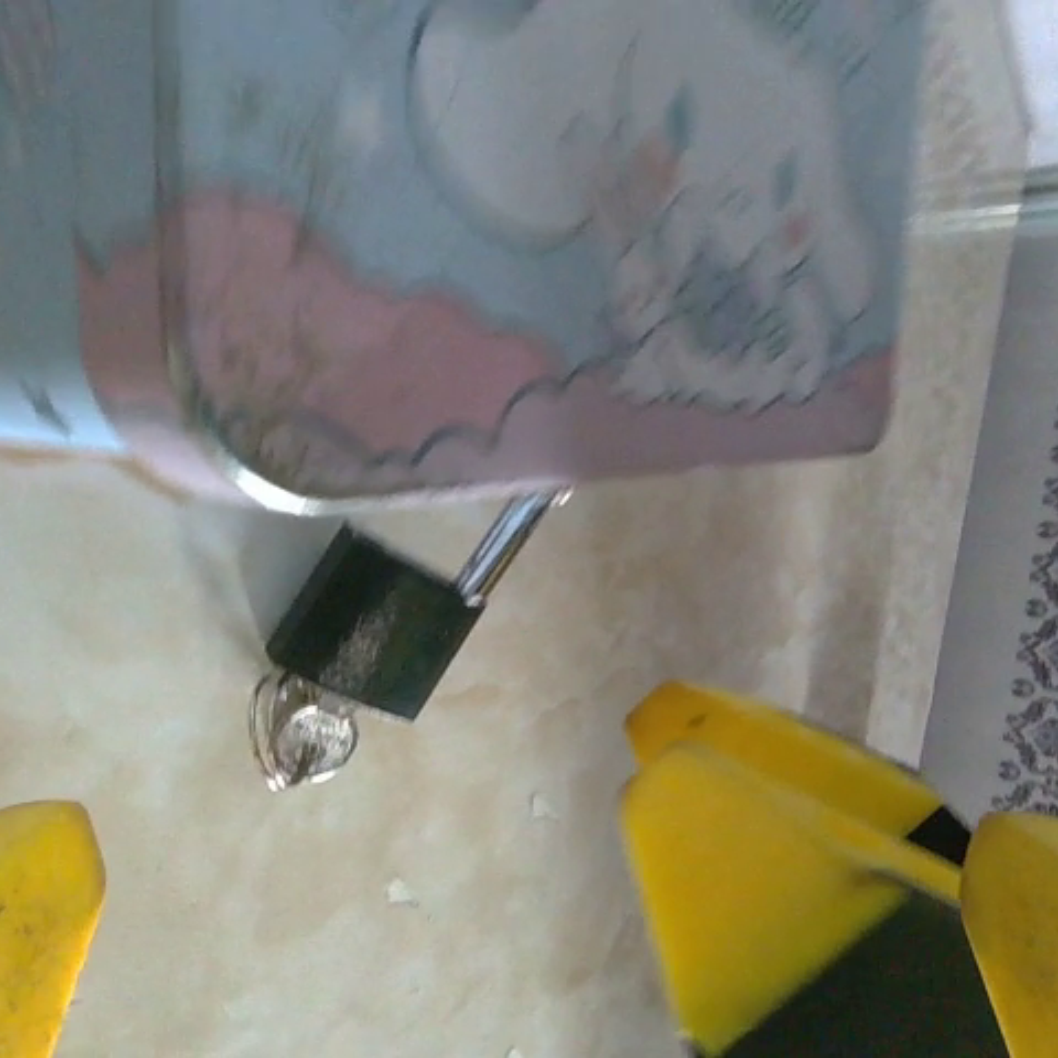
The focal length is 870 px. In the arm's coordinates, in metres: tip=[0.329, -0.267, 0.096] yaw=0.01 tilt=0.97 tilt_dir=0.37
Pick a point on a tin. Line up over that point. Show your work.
Tin: pixel (494, 219)
Spot straight below the gripper: (132, 699)
Offset right in the picture: about 0.002 m
Offset up in the picture: about 0.066 m
Picture right, in the arm's axes = (cos(yaw), sin(yaw)) = (cos(0.01), sin(0.01)) = (1.000, 0.010)
Picture up, in the arm's axes = (-sin(yaw), cos(yaw)) = (-0.010, 1.000)
Move = offset right * picture right + offset up * picture up = 0.002 * (1.000, 0.010) + 0.066 * (-0.010, 1.000) = (0.001, 0.066) m
New position = tip + move = (0.329, -0.267) + (0.001, 0.066) = (0.330, -0.201) m
Distance to move = sqrt(0.001^2 + 0.066^2) = 0.066 m
Lined up already (within 0.02 m)? 0.066 >= 0.02, so no
